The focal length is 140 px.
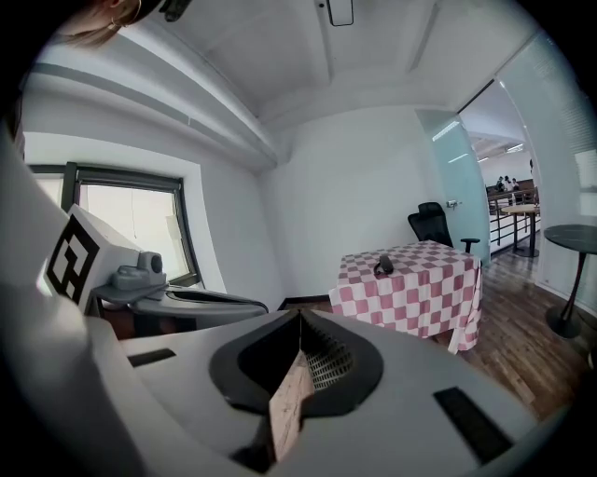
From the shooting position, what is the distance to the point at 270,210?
75.08 inches

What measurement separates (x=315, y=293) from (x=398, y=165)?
201.9 cm

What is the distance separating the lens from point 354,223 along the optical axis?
5.467 ft

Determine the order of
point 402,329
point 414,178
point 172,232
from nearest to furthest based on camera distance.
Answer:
point 402,329 < point 172,232 < point 414,178

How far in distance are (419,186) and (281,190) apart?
1.80m

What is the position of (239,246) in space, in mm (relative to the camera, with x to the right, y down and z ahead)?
(-578, 77, 1282)

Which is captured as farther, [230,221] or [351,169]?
[351,169]

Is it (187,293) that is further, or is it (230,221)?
(230,221)

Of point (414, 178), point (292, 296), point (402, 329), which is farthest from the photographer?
point (292, 296)

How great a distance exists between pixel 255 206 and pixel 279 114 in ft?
5.00

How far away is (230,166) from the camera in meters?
1.34

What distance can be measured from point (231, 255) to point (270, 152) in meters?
1.28

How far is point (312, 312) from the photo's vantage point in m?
0.10

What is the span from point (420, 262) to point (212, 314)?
94.4 cm

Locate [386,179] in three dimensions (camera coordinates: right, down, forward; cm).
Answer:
(106.2, -72.5, 149.6)

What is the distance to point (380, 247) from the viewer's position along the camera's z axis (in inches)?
63.69

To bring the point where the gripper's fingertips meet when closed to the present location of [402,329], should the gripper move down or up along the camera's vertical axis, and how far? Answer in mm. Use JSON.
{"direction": "down", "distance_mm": 453}

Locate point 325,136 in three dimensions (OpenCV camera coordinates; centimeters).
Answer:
(32.8, -133.4, 159.3)

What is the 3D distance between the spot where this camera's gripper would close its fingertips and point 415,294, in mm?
774

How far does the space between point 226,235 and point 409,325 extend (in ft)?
4.75

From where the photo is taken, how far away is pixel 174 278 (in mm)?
867

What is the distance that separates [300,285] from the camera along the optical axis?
194.9cm

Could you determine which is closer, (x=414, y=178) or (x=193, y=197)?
(x=193, y=197)

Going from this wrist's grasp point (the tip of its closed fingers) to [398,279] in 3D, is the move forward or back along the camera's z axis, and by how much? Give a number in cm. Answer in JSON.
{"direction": "forward", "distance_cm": 47.6}

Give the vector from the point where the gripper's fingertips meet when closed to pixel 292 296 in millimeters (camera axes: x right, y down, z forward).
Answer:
(-104, 818, 1899)

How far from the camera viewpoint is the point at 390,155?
1433mm

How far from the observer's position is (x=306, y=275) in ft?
6.26
